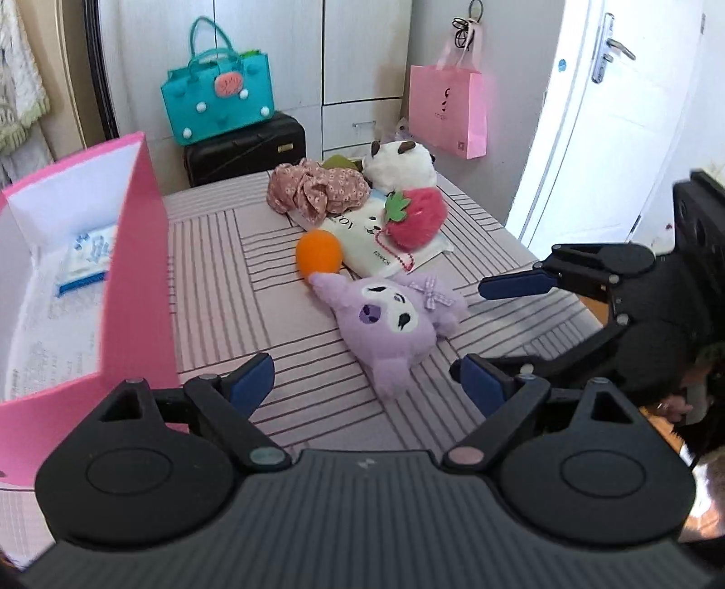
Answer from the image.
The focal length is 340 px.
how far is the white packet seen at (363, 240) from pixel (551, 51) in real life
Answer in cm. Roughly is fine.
73 cm
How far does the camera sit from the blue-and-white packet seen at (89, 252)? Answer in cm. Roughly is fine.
27 cm
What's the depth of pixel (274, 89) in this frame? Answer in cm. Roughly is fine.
96 cm
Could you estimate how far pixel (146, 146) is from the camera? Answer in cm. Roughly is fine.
27 cm
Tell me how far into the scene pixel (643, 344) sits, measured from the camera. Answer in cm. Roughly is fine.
12 cm
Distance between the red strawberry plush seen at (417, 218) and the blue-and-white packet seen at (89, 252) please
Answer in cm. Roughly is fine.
34 cm
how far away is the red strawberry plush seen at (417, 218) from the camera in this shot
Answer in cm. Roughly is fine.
28 cm
